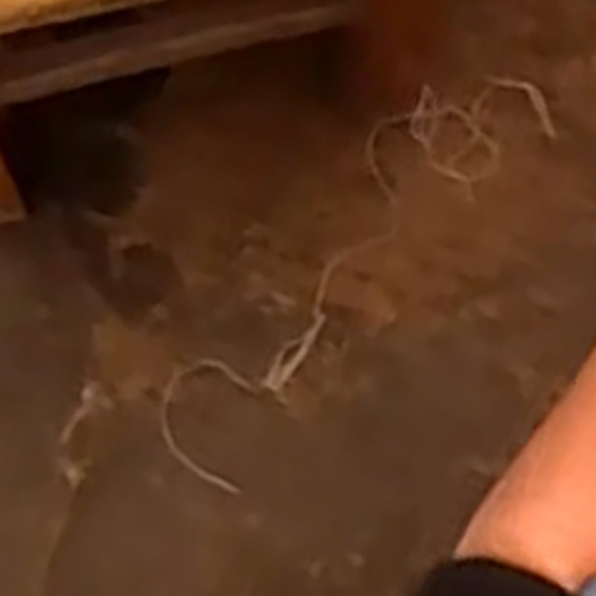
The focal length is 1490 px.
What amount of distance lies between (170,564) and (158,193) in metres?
0.195

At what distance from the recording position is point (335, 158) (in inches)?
31.87

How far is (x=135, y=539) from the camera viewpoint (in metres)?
0.765

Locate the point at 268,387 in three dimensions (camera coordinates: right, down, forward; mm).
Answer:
(-16, 46, 780)

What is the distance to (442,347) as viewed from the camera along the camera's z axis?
2.571ft

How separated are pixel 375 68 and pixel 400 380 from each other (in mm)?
175

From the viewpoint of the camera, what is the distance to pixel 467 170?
81.0 cm

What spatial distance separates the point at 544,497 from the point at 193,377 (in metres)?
0.522

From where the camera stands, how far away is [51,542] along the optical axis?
0.759m

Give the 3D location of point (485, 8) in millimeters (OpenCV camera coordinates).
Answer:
(106, -164, 833)

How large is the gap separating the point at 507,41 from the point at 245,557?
0.317 m

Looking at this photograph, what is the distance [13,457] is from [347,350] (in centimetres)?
18.0

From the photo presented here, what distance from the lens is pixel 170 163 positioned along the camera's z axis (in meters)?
0.806

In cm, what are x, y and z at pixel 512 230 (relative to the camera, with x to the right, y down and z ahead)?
(11.6, -3.6, 80.4)

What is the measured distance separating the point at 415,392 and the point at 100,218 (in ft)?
0.628

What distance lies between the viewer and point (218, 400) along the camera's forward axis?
78.0 centimetres

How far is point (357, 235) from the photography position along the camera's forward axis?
0.799m

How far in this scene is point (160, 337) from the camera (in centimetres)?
78.6
